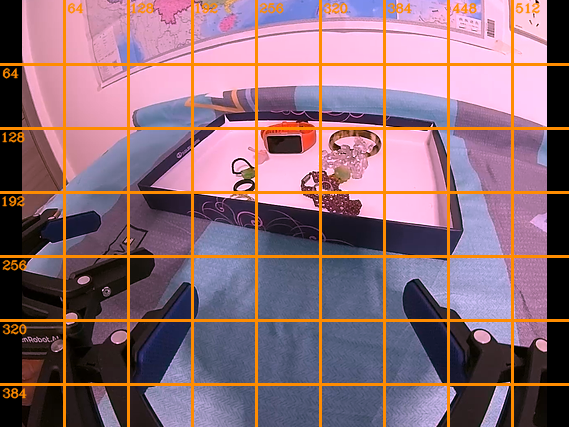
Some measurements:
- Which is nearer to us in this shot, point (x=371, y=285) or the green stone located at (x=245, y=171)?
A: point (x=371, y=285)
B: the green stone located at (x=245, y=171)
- A
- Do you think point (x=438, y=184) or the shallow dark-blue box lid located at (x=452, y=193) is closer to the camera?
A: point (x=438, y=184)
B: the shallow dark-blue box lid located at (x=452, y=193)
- B
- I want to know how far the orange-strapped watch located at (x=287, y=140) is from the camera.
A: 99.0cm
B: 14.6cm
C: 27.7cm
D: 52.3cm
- C
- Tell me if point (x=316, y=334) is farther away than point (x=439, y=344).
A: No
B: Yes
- B
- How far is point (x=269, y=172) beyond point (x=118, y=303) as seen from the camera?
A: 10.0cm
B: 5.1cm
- A
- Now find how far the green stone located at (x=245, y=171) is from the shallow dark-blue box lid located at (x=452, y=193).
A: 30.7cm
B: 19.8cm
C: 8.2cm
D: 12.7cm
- B
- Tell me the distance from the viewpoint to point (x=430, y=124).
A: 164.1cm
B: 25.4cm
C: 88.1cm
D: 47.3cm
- B
